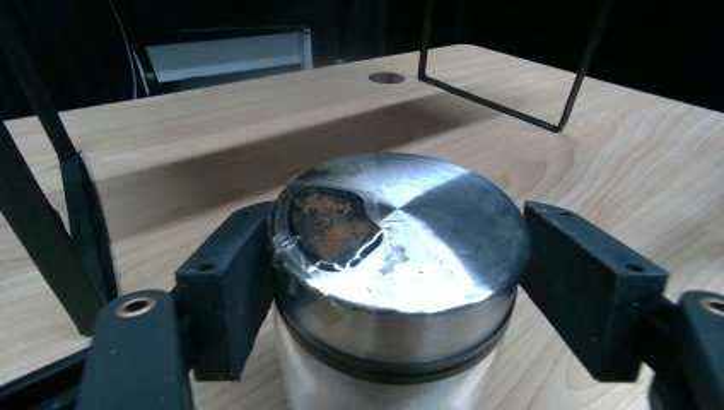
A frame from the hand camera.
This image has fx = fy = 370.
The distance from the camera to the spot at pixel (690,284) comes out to 135 millimeters.
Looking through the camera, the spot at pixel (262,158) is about 186 millimeters away.
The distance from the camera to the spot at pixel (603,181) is 191 millimeters.
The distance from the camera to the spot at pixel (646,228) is 161 millimeters.
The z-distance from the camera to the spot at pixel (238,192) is 163 millimeters.
